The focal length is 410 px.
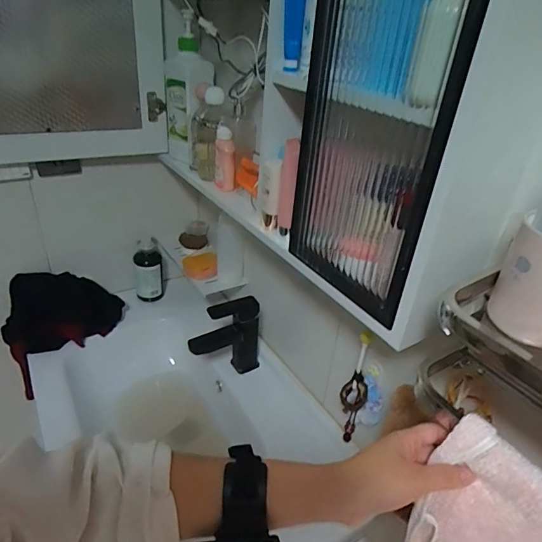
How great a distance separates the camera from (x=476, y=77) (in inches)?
12.91

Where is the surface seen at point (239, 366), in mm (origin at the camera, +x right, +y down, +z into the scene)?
(-68, 207, 894)

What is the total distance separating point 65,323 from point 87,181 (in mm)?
334

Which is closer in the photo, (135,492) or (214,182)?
(135,492)

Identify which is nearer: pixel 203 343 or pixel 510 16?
pixel 510 16

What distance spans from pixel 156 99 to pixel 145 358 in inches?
22.45

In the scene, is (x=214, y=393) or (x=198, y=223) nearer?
(x=214, y=393)

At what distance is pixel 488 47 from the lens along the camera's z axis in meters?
0.317

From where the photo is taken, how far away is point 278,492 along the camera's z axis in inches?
13.42

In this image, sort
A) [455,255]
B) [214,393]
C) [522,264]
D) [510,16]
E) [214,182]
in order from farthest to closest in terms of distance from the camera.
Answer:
[214,393]
[214,182]
[455,255]
[522,264]
[510,16]

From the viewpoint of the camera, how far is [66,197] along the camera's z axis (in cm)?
92.3

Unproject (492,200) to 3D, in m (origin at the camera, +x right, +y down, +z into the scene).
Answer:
(0.222, -0.071, 0.415)

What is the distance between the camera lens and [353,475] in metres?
0.343

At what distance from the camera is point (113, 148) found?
33.47 inches

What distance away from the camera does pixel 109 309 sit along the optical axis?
0.973 metres

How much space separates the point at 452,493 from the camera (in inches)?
14.43

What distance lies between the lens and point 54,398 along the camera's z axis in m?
0.878

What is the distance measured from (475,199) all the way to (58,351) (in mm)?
858

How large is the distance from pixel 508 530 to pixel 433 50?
0.401 m

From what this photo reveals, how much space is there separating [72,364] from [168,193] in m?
0.456

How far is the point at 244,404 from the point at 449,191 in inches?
26.13

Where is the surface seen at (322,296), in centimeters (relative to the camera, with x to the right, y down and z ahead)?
(10.7, 5.3, 86.7)

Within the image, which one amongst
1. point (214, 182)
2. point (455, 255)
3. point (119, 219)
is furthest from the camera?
point (119, 219)
